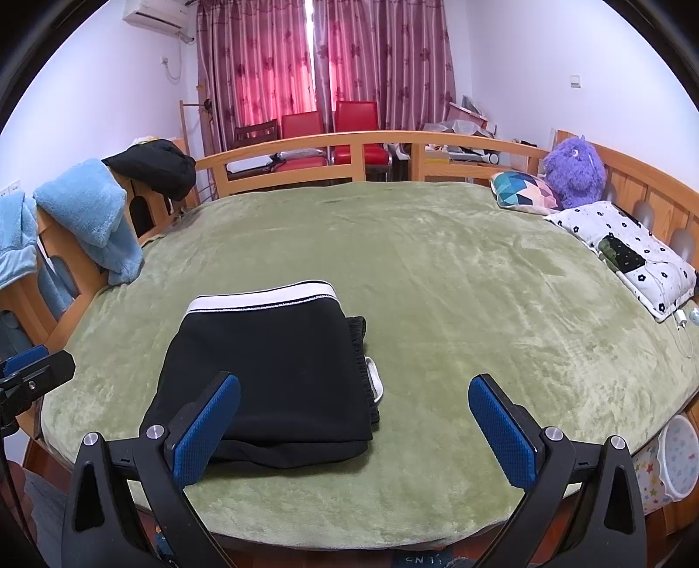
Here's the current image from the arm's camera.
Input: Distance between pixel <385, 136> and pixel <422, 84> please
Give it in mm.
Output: approximately 1616 mm
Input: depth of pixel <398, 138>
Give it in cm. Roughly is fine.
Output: approximately 102 cm
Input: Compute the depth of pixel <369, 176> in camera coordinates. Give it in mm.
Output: approximately 1807 mm
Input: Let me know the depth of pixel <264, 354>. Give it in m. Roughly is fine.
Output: approximately 0.34 m
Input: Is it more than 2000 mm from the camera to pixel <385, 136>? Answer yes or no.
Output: no
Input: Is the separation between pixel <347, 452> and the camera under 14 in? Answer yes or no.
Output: yes
